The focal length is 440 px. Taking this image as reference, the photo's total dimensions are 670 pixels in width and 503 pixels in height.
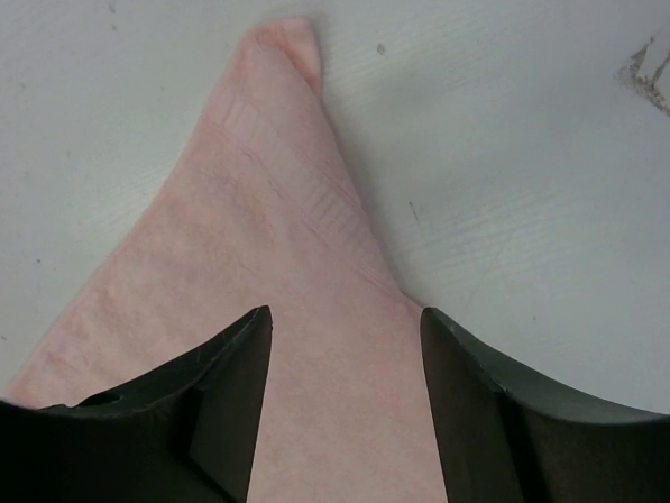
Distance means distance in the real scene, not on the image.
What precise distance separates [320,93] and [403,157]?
0.055 metres

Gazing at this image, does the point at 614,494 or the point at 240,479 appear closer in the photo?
the point at 614,494

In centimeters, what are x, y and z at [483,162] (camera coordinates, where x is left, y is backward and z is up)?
(-7.8, -23.2, 4.7)

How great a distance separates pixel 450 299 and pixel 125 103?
0.215 meters

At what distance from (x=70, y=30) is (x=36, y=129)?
0.060m

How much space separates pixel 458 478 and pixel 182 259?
220 mm

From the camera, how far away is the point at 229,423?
0.096 meters

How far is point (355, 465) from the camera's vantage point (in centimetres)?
30.9

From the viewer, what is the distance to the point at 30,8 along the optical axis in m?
0.238

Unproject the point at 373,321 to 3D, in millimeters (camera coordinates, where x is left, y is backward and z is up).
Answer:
(-24, -270, -43)

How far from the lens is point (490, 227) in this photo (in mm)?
243

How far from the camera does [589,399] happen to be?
0.074 metres

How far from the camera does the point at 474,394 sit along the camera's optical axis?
8.4 cm

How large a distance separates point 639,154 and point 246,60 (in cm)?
20.7

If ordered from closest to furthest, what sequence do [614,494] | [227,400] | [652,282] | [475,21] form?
[614,494] < [227,400] < [475,21] < [652,282]

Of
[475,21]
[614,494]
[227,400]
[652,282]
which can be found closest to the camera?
[614,494]

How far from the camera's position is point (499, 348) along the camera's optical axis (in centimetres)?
26.6

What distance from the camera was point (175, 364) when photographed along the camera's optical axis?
95mm

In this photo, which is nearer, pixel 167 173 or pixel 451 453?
pixel 451 453

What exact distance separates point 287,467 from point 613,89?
1.022 feet

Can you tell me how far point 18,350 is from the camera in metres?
0.316

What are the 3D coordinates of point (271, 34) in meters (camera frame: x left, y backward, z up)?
(0.032, -0.225, 0.109)

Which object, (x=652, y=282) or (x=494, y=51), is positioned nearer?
(x=494, y=51)
